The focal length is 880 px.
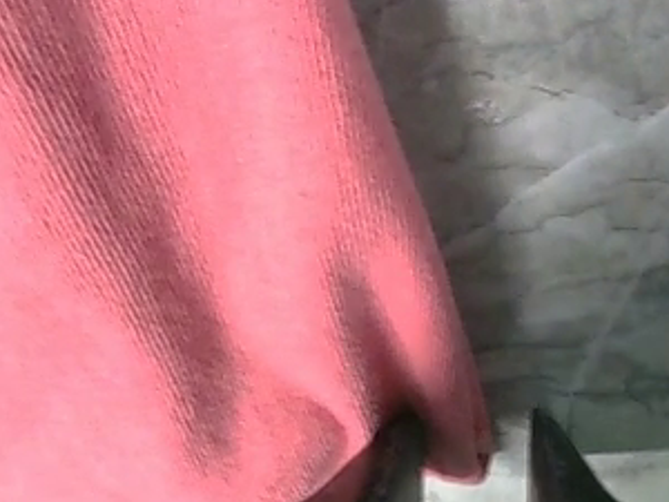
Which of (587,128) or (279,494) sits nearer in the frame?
(587,128)

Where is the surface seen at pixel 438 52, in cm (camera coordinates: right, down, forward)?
(1.3, -2.4, 10.6)

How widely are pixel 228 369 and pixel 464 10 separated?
6.3cm

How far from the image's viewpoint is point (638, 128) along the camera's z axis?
10.3cm

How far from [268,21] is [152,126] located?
0.073 feet

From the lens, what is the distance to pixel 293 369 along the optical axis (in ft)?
0.431

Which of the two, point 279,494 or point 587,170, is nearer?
point 587,170

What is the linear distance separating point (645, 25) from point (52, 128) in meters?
0.069

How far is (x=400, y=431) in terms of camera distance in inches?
5.28

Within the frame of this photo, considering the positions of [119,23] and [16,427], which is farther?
[16,427]

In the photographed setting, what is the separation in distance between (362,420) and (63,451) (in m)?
0.051

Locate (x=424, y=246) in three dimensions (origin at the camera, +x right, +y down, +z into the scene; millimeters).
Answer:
(12, -1, 116)

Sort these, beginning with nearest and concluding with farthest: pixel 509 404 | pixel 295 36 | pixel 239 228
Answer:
pixel 295 36 → pixel 239 228 → pixel 509 404

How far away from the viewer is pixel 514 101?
4.20 inches

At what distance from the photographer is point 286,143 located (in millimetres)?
107

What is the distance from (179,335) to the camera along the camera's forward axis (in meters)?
0.130

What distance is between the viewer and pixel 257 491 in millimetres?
146

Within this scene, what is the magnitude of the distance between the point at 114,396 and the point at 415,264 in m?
0.053

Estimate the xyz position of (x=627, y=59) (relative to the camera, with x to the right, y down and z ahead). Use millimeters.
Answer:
(33, -22, 98)

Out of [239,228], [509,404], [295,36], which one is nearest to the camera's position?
[295,36]

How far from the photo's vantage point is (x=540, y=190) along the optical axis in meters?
0.113

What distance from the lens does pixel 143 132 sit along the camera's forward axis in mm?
112

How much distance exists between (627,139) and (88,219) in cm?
6.8
